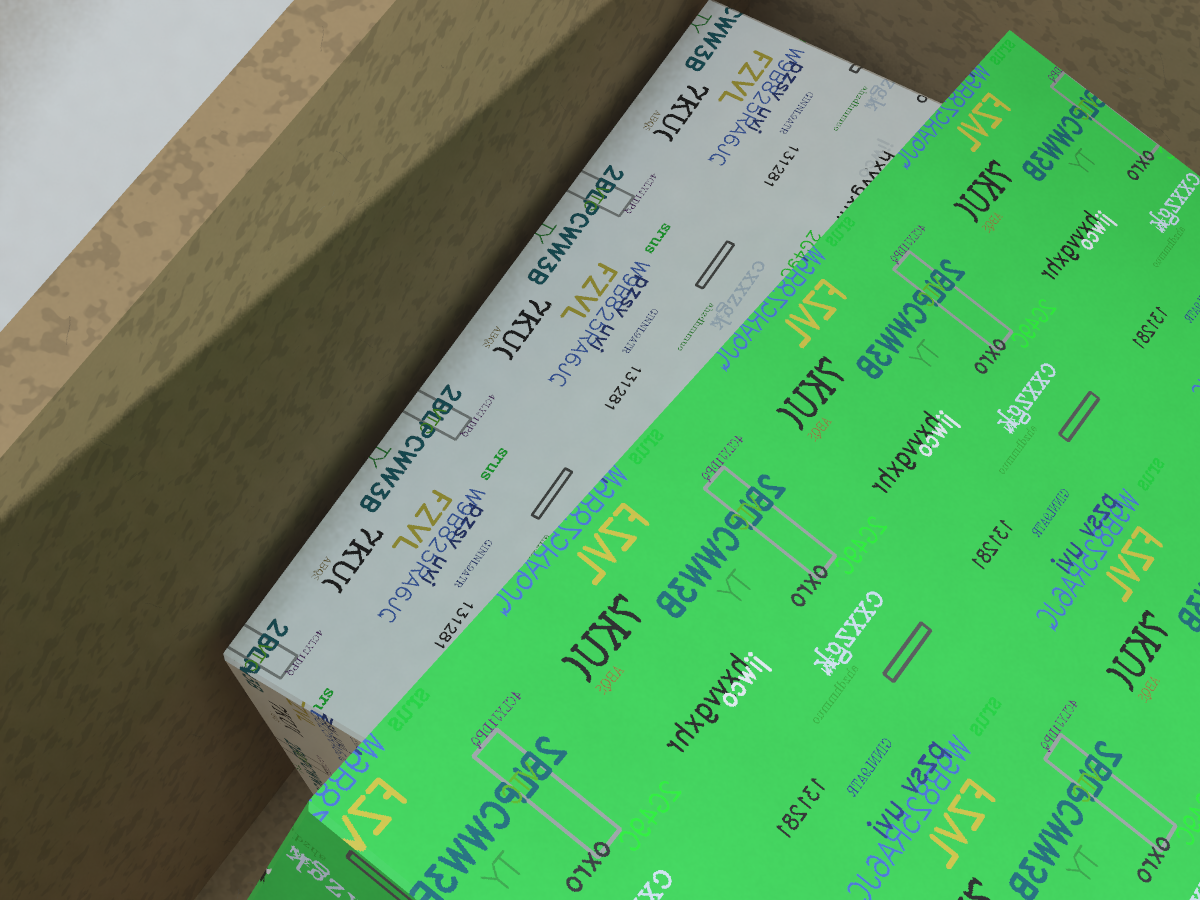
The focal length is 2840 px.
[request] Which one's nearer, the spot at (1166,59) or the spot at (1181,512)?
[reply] The spot at (1181,512).
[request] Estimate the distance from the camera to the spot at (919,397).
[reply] 43.5 centimetres.
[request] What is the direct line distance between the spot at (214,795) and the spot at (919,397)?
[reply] 20.5 centimetres.
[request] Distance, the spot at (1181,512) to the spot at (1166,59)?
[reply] 13.0 centimetres.
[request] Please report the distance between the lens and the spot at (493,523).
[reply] 52.4 centimetres.
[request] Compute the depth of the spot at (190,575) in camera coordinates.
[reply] 49.8 centimetres.
